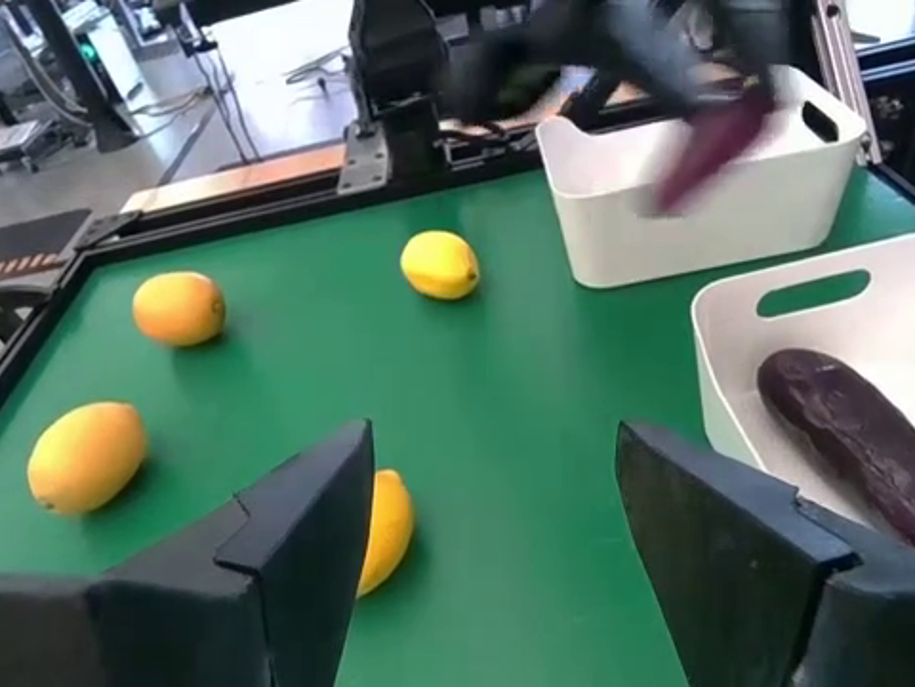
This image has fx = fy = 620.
### Would sliding the dark purple eggplant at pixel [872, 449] a little rightward in the image bring it nearer to the yellow fruit at pixel [88, 455]?
No

### If someone behind the camera can't find the dark purple eggplant, should I say check to the left or right of the yellow fruit at pixel [88, 455]?
Right

